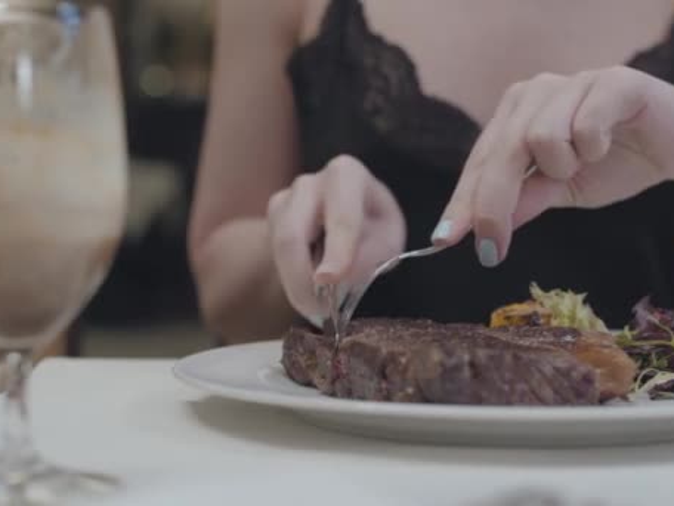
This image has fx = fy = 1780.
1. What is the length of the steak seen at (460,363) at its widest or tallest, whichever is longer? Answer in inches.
7.7 inches
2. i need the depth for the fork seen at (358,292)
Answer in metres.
1.230 metres
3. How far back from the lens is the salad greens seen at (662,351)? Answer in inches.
45.4 inches
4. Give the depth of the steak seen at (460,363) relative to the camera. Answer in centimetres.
96.4 centimetres
